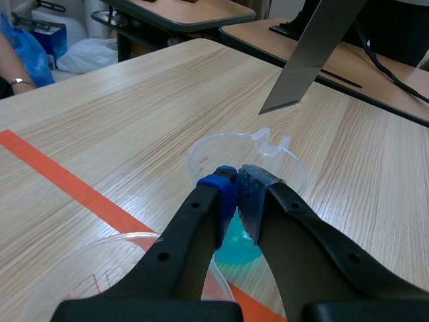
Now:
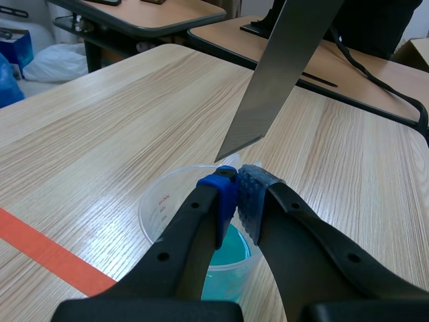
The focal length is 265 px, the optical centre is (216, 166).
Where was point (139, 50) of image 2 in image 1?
[169, 45]
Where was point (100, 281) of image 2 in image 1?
[140, 230]
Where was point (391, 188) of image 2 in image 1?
[411, 183]
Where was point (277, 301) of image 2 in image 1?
hidden
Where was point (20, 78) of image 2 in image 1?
[53, 68]
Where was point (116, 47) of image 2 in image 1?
[148, 41]
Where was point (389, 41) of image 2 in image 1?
[419, 49]
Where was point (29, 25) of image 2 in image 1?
[65, 19]
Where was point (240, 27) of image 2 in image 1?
[270, 28]
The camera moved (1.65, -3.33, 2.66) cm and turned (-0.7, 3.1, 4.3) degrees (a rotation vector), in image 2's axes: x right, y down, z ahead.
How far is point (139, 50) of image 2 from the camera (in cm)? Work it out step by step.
Match in image 1: (169, 45)
Lens distortion: small
With the camera's turn undone = (169, 45) rotated by (0.7, -3.1, -4.3) degrees = (144, 44)
Shift in y = 44 - 50 = -6 px, too small to triangulate
Depth: about 96.2 cm
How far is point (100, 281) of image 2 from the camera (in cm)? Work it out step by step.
Match in image 1: (140, 230)
Lens distortion: small
With the camera's turn undone = (140, 230) rotated by (0.7, -3.1, -4.3) degrees = (129, 234)
Shift in y = 234 - 281 = -47 px
Pixels from centre = 234 - 166 = 68 px
Depth = (focal length * move down - pixels from centre * move ahead) / shift = (265 * (-3.33) - 68 * 2.66) / (-47) = (-882.45 - 180.88) / (-47) = -1063.33 / (-47) = 22.6 cm
